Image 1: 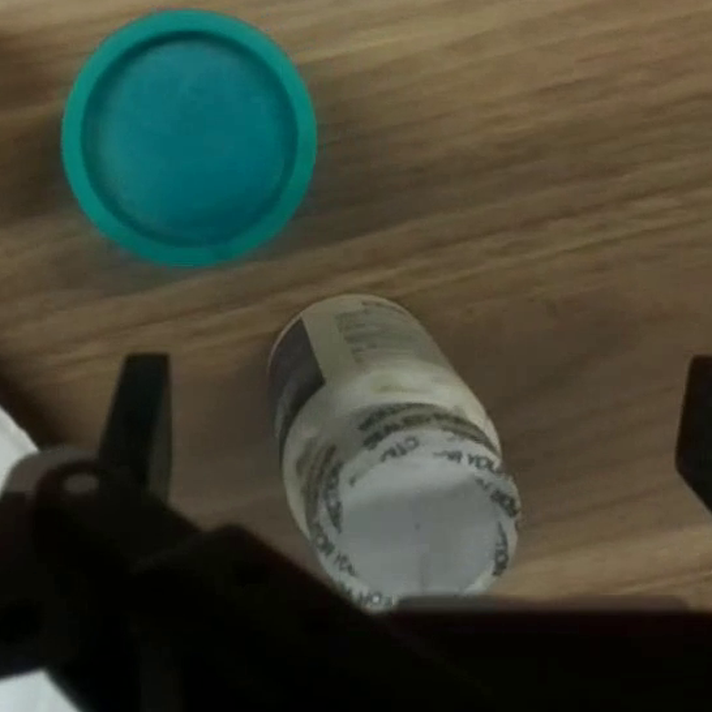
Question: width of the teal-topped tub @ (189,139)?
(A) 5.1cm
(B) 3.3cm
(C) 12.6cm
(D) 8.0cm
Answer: (A)

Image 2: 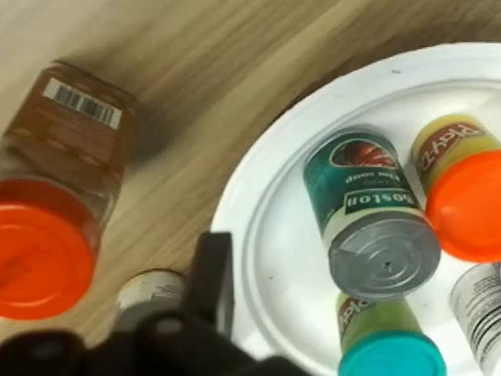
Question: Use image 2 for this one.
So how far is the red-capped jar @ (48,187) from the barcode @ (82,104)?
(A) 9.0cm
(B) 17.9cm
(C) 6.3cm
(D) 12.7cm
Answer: (C)

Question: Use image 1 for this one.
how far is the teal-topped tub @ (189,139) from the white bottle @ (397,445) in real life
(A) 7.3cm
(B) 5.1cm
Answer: (A)

